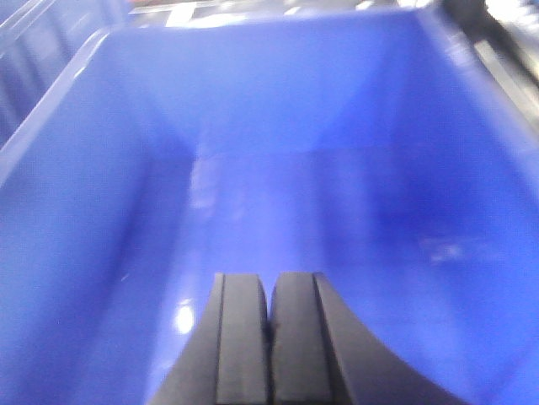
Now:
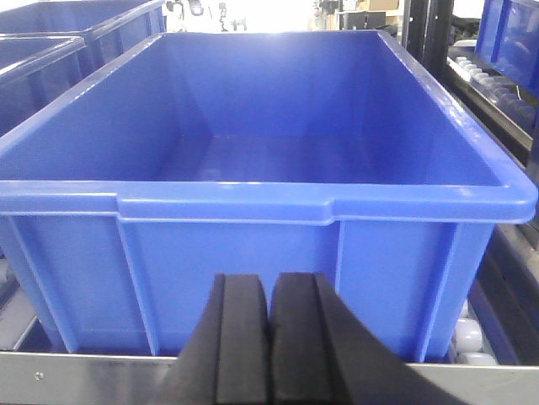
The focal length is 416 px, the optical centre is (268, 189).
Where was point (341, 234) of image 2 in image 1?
out of view
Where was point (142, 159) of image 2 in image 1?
[99, 241]
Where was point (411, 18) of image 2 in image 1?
out of view
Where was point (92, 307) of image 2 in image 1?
out of view
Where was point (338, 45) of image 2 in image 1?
[358, 31]
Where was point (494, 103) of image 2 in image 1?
out of view
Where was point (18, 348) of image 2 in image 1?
out of view
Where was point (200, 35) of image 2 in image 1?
[160, 30]
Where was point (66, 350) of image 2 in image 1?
out of view
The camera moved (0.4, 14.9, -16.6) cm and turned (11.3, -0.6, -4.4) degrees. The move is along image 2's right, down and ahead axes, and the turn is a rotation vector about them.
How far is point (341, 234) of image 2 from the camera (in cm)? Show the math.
Match in image 1: out of view, so can't triangulate
Depth by eye ~ 25.3 cm
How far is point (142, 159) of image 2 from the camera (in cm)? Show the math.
Match in image 1: (99, 241)
Lens distortion: small
Without the rotation = (99, 241) rotated by (-11.3, 0.6, 4.4) degrees = (90, 313)
Disparity in y = 313 - 159 = 154 px
Pixels from centre = 313 - 189 = 124 px
Depth = (focal length * move down - pixels from centre * move ahead) / disparity = (416 * 14.9 - 124 * (-16.6)) / 154 = (6198.4 - (-2058.4)) / 154 = 8256.8 / 154 = 53.6 cm
